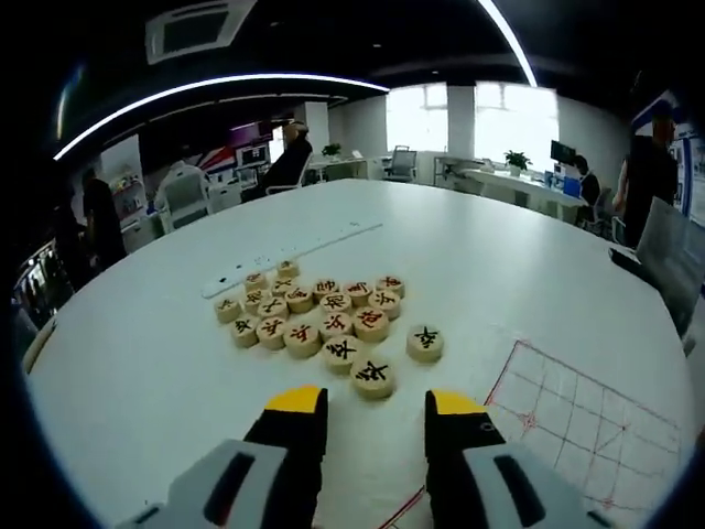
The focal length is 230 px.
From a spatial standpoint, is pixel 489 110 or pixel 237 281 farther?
pixel 489 110

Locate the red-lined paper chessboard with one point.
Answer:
(584, 424)

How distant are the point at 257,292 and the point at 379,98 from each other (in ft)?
20.48

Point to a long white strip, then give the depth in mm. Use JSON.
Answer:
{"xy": [237, 280], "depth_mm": 250}

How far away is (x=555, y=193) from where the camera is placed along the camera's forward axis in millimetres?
1310

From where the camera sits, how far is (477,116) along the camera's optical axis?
325.1cm

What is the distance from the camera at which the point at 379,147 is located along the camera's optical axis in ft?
16.62

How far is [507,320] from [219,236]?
511mm

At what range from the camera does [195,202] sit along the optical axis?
5.516ft

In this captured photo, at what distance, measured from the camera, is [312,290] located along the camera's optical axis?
209mm

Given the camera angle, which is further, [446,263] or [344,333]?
[446,263]

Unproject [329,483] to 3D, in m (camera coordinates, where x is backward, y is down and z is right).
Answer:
(-0.083, 0.097, -0.019)

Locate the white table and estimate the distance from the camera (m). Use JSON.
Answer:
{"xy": [496, 255], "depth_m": 0.284}

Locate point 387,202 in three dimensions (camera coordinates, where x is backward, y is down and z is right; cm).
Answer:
(-53.7, -20.0, 4.4)

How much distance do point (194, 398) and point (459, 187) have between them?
4.76 meters

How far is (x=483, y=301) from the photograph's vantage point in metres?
0.20

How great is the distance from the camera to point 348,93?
4406mm

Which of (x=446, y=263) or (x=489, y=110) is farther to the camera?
(x=489, y=110)

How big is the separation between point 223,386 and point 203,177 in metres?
2.39

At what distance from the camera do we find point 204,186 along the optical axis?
168.6cm
